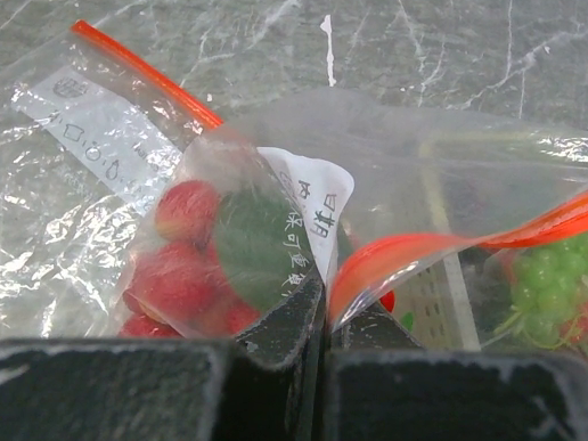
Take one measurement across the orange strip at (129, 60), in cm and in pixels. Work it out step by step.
Actual size: about 13.2 cm
Edge pixels: (76, 22), (218, 125)
Size in the image = sqrt((218 - 76)^2 + (125 - 22)^2) = 175 px
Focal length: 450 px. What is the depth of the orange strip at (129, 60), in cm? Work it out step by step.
Depth = focal length * actual size / size in the image = 450 * 13.2 / 175 = 33.9 cm
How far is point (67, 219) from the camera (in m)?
0.282
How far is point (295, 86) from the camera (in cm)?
37.7
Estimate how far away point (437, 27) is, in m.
0.457
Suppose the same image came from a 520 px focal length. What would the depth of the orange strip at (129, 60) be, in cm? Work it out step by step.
Depth = focal length * actual size / size in the image = 520 * 13.2 / 175 = 39.2 cm
